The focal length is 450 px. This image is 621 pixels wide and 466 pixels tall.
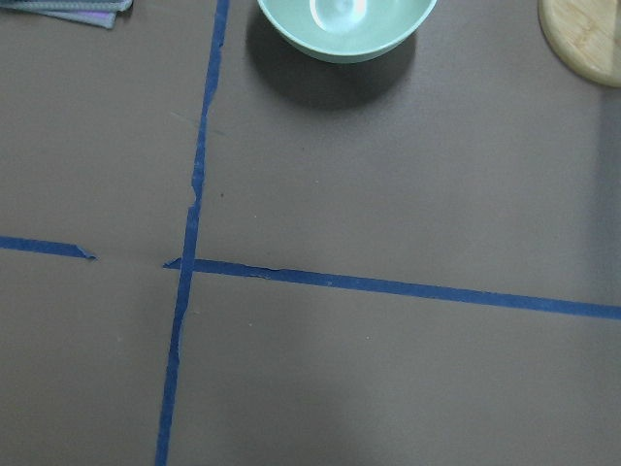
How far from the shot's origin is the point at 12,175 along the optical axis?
0.361 m

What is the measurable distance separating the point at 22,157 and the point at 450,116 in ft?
1.132

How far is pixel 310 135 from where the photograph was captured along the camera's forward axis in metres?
0.358

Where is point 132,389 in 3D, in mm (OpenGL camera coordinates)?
(-141, -124, -352)

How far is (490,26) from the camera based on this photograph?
0.358m

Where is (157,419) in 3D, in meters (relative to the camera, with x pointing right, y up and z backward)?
(-0.120, -0.147, -0.350)

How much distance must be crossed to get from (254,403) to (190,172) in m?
0.189

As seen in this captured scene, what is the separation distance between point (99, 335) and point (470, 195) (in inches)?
12.29

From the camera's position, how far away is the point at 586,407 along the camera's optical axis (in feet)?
1.127

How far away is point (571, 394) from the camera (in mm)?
344

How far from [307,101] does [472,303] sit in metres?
0.205

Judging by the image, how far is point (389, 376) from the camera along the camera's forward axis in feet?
1.141

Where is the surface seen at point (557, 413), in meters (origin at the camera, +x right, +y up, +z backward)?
(0.189, -0.140, -0.344)

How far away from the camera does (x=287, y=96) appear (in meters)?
0.359

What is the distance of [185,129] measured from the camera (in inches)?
14.16

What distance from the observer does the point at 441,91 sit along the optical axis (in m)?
0.357

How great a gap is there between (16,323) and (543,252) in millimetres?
420

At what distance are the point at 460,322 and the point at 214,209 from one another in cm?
21.2
